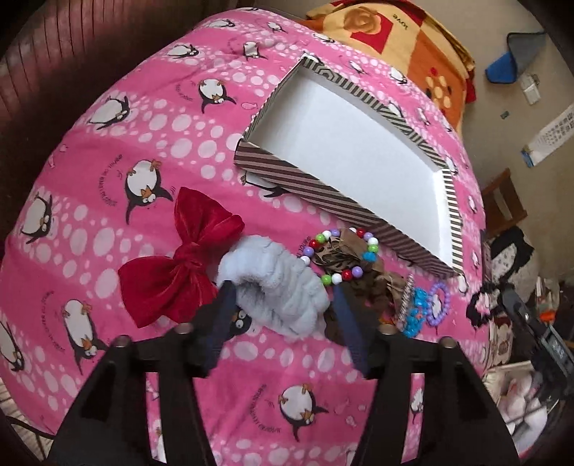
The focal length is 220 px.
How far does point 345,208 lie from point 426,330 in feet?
0.676

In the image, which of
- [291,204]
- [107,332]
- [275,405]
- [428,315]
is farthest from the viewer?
[428,315]

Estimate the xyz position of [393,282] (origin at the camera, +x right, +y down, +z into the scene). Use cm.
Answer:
(10.4, 4.5, 18.8)

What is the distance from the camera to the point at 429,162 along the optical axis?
0.343 metres

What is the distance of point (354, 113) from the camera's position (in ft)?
0.981

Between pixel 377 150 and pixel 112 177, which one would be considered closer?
pixel 112 177

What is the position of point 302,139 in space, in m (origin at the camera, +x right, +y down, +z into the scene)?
(0.022, -0.108, 0.235)

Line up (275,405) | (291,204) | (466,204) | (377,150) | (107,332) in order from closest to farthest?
(107,332), (275,405), (291,204), (377,150), (466,204)

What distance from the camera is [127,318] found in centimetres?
12.4

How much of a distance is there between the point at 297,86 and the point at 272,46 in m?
0.123

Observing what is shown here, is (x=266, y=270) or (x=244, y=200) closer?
(x=266, y=270)

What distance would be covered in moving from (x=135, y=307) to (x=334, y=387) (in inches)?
7.08

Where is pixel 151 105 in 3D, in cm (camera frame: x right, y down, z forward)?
(-13.9, -13.7, 17.4)

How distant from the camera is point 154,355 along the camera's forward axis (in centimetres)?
6.4

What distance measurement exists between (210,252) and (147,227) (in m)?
0.056

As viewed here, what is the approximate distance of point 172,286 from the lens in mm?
131

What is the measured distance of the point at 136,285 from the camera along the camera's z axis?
12.0cm

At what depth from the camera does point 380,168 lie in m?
0.278

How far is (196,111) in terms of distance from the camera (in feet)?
0.638

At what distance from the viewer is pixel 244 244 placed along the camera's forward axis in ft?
0.490

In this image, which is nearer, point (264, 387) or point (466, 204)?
point (264, 387)

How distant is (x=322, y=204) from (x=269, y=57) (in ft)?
0.905

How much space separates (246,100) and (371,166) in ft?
0.595
